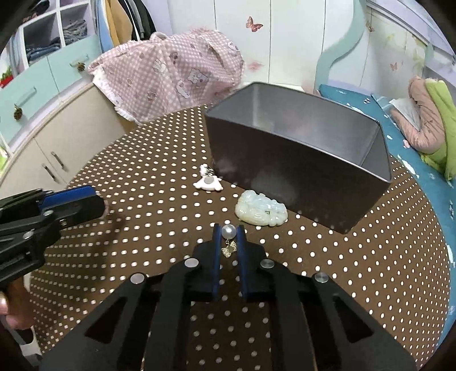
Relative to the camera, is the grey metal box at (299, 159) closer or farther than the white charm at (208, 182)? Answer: closer
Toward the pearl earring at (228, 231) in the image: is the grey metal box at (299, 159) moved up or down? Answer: down
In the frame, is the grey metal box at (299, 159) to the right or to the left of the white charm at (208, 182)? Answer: right
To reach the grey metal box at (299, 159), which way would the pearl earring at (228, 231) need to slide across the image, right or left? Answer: right
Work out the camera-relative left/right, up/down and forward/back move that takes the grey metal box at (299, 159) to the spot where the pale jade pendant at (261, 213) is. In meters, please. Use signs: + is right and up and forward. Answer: -0.019, -0.038, +0.033
